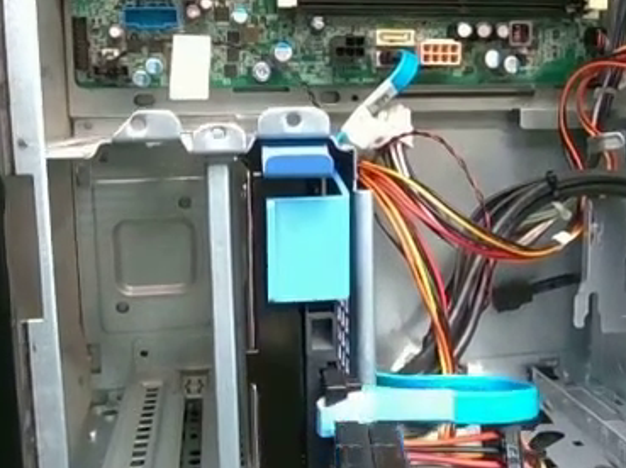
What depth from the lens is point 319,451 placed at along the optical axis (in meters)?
0.175

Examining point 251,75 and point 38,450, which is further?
point 251,75

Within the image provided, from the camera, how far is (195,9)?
27.5 cm

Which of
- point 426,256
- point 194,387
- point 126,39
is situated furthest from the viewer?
point 194,387

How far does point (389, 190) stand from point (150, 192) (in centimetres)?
11.8

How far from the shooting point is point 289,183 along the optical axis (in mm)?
166

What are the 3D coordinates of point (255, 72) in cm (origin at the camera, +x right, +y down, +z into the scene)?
(-2.5, -7.1, 29.0)

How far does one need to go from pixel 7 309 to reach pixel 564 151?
0.250 metres

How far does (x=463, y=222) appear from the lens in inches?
9.78

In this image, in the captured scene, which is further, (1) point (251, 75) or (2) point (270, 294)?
(1) point (251, 75)

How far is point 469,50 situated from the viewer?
0.994 feet

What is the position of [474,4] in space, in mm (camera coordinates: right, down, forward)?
(73, -104, 297)

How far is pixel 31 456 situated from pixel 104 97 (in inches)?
7.04

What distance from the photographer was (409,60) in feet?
0.842

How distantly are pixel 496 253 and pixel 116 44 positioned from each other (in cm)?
17.9

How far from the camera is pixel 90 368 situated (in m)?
0.316

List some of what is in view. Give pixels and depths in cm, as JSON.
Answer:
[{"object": "light blue ribbon", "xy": [433, 399], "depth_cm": 18.1}]

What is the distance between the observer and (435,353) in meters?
0.267
